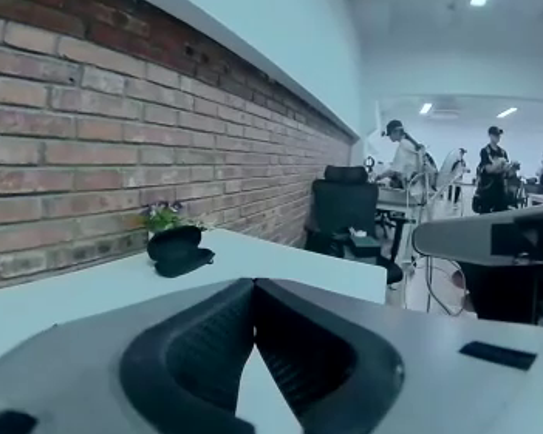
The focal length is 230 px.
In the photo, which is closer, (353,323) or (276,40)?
(353,323)

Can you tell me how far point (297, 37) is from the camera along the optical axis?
947mm

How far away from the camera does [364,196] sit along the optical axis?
5.612ft

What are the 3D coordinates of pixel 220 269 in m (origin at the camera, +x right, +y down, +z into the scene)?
(-0.129, 0.138, 0.599)

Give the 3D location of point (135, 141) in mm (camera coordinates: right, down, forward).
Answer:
(-359, -189, 530)

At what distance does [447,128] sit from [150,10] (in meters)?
4.592

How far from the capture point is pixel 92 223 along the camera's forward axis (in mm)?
477

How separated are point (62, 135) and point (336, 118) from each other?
195.8 cm

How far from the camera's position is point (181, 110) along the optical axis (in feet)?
2.095

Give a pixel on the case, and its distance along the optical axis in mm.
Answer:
(178,252), 596 mm

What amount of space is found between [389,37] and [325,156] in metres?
2.386

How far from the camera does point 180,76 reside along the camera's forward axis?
59.5 centimetres

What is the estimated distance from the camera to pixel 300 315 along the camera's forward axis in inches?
3.17

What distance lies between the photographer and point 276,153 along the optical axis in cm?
124.4

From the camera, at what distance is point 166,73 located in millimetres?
549

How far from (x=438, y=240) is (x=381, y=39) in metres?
3.901

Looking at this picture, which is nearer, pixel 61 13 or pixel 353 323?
pixel 353 323

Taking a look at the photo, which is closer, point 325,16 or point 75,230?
point 75,230
